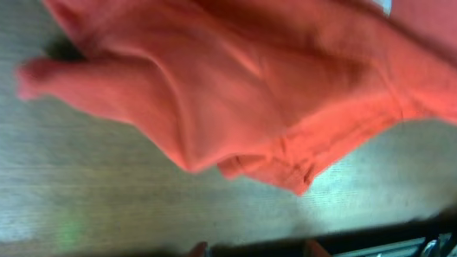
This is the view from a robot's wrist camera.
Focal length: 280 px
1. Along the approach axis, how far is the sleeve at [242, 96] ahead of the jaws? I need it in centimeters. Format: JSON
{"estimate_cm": 7.6}
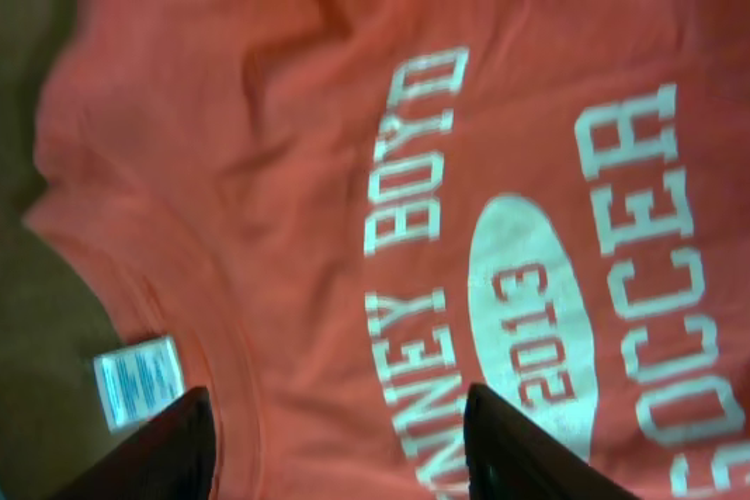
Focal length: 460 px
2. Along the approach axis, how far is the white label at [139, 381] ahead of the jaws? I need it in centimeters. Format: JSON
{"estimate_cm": 10.6}
